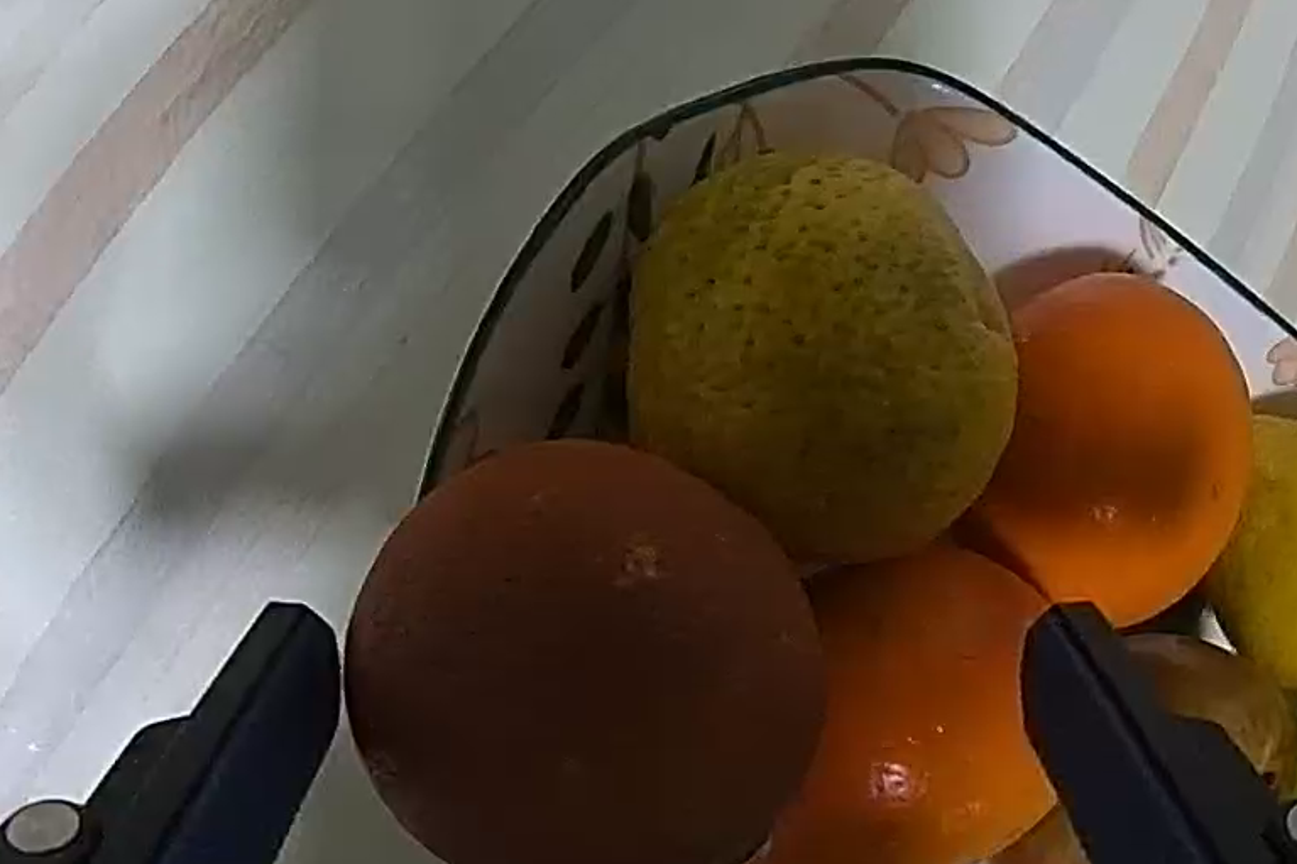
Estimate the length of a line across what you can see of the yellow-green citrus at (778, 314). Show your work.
True size ≈ 5.4 cm
Edges: (659, 229), (993, 467)
Size in the image = √((993 − 659)² + (467 − 229)²) = 410 px
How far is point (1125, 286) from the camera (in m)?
0.163
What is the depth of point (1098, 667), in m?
0.093
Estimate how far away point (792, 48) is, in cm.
18.8
